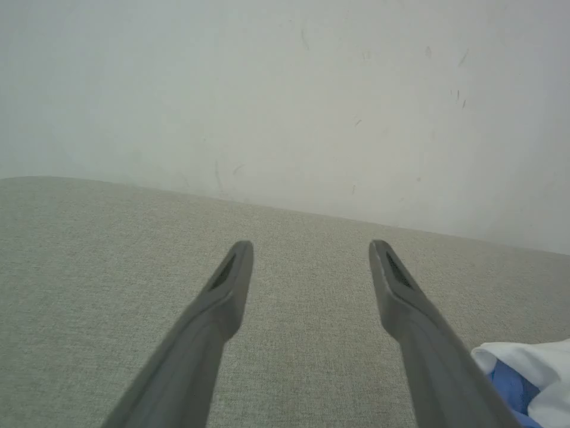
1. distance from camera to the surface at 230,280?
0.084 m
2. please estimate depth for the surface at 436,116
0.500 m
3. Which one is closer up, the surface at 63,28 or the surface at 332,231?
the surface at 332,231
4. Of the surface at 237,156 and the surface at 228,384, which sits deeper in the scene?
the surface at 237,156
